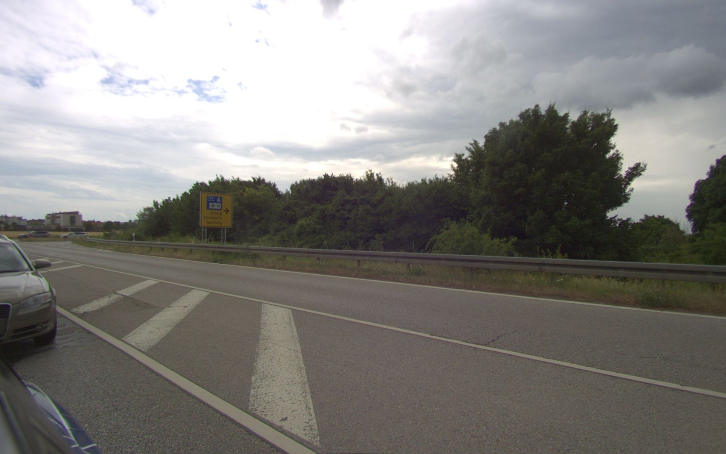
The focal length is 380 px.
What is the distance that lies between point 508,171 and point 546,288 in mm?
12486

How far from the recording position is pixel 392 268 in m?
11.8

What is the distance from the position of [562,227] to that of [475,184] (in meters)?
7.64

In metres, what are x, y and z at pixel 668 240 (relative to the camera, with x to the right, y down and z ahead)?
(44.67, 2.07, 54.21)

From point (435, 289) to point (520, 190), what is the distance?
34.4 ft

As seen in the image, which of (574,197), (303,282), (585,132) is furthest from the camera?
(585,132)

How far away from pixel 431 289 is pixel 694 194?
103 ft

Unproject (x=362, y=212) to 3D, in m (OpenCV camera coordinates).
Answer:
(0.31, -0.81, 24.43)

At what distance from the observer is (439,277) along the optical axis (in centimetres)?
998

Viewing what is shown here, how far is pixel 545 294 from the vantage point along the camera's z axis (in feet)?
25.9

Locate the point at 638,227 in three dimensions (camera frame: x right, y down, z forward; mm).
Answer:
(14377, 93, 19297)

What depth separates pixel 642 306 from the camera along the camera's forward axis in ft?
22.1

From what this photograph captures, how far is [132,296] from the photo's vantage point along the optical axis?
8667mm

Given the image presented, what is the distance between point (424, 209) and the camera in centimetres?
2452

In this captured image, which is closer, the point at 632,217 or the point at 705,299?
the point at 705,299

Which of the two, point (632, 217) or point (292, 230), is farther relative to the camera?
point (292, 230)

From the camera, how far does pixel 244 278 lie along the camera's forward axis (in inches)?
459

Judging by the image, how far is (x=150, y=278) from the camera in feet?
39.7

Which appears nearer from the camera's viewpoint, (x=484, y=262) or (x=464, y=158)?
(x=484, y=262)

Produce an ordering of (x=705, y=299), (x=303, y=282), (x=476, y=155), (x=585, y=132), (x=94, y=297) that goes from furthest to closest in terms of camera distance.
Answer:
(x=476, y=155) → (x=585, y=132) → (x=303, y=282) → (x=94, y=297) → (x=705, y=299)

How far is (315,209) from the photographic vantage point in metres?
29.1

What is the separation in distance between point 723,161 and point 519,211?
20.1m

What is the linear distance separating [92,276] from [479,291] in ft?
40.5
